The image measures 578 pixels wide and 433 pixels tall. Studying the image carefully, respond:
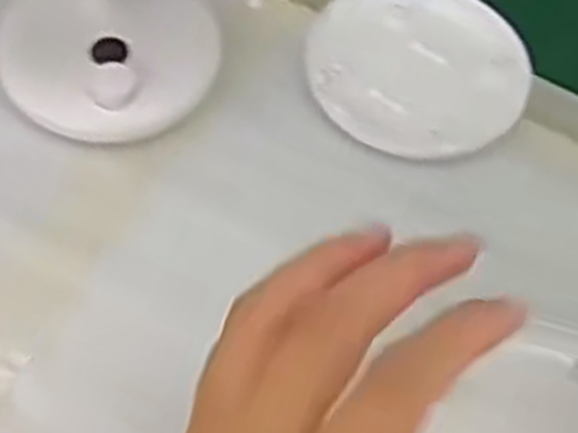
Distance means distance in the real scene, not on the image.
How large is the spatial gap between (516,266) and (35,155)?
233mm

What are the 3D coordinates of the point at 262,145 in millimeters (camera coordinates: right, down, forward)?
(-13, -35, 496)

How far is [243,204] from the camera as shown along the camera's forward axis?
0.481 metres

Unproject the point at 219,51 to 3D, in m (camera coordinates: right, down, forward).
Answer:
(-0.035, -0.082, 0.512)

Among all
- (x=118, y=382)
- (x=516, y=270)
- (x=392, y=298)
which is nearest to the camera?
(x=392, y=298)

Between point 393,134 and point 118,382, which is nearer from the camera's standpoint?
point 118,382

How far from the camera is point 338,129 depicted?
0.510 metres

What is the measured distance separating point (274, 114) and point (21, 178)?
0.128m

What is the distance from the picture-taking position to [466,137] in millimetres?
516

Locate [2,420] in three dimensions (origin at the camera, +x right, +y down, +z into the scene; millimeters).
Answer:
(-122, 86, 419)

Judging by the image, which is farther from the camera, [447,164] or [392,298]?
[447,164]

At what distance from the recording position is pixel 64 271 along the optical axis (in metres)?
0.454

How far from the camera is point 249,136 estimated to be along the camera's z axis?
496 mm

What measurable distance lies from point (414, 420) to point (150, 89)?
27.4 centimetres

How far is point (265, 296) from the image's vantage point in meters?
0.290

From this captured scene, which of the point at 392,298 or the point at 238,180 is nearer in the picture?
the point at 392,298

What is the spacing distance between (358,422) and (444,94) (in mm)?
298

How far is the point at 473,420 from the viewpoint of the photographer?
16.76 inches

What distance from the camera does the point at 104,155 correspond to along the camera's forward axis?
0.478 m

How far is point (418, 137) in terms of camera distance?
1.682 feet

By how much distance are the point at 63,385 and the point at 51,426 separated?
0.018 m

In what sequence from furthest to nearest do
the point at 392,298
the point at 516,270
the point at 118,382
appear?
the point at 516,270 > the point at 118,382 > the point at 392,298

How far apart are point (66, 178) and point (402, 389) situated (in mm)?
260
